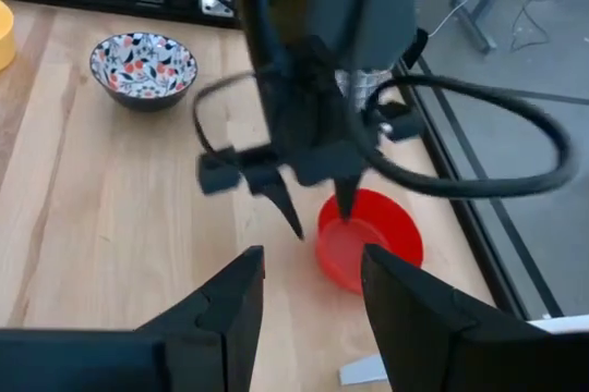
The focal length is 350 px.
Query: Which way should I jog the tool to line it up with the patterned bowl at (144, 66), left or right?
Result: left
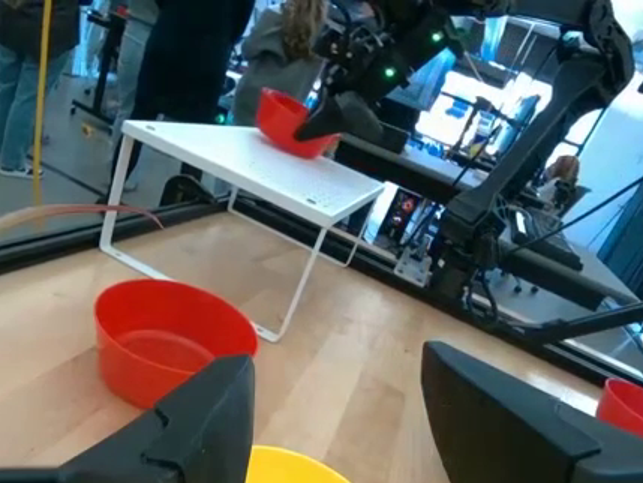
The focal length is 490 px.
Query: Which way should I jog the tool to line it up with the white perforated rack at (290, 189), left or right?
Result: left
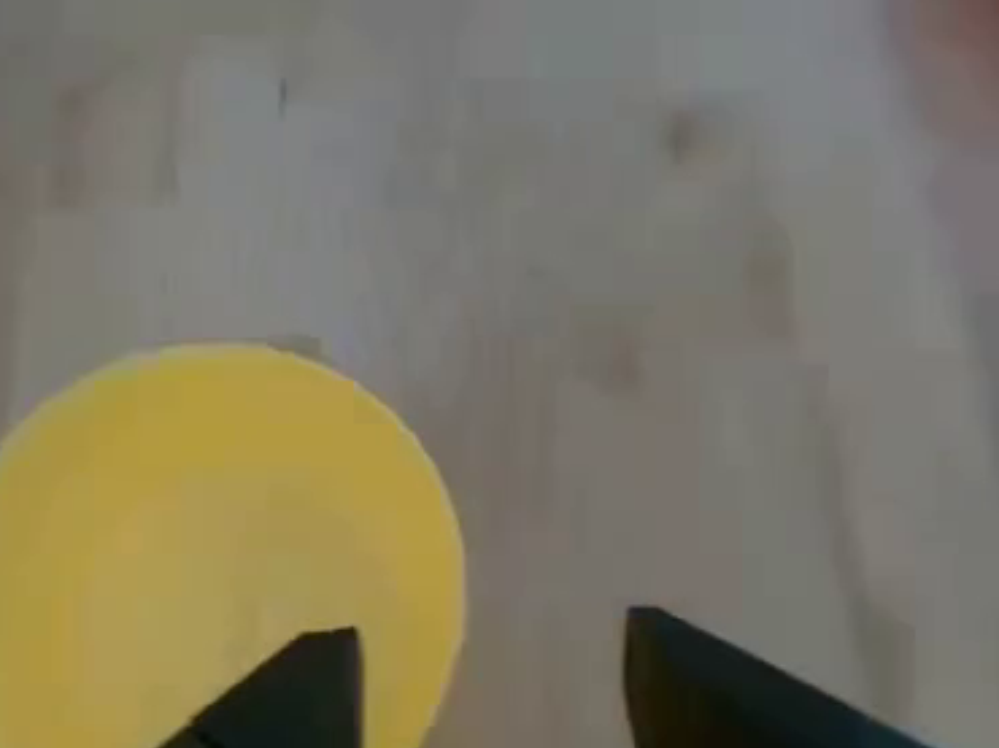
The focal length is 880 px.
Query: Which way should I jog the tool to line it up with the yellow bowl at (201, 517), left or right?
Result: left
